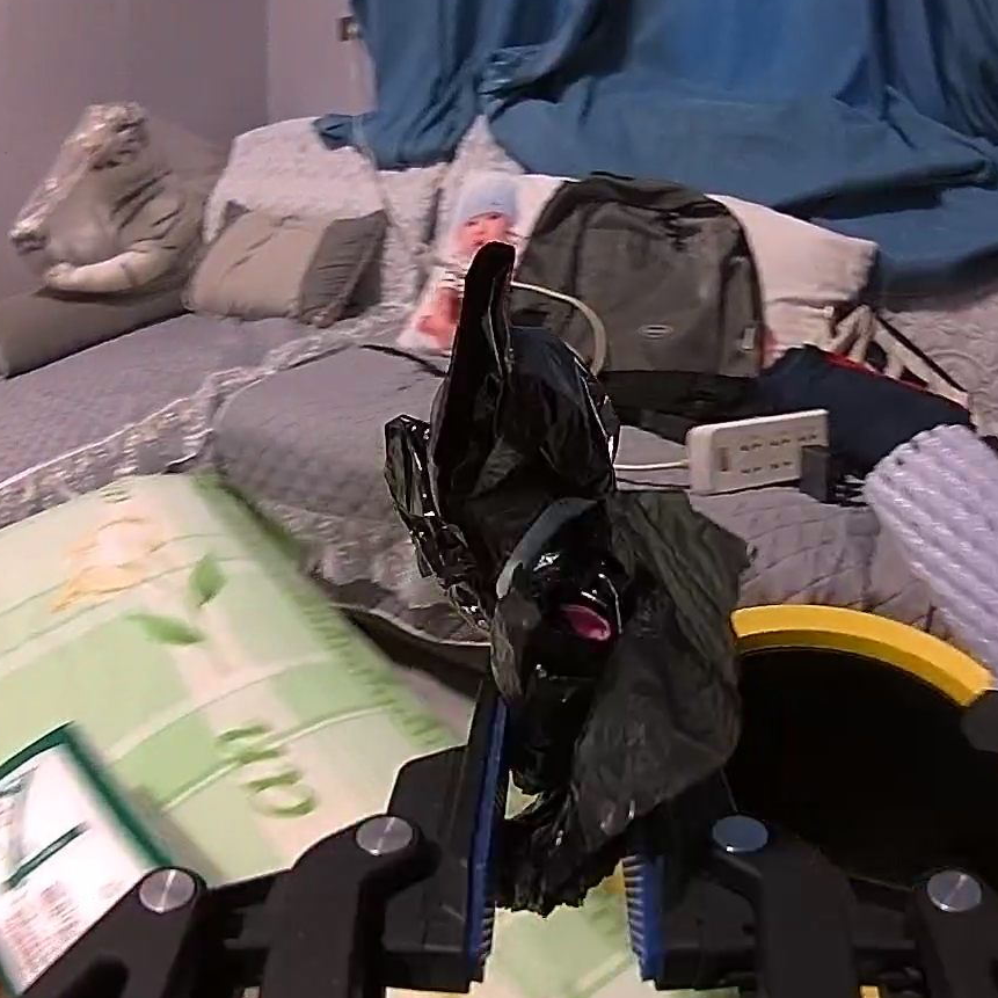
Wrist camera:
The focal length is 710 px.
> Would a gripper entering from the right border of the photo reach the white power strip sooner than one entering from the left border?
Yes
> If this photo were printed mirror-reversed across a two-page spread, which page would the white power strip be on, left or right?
Left
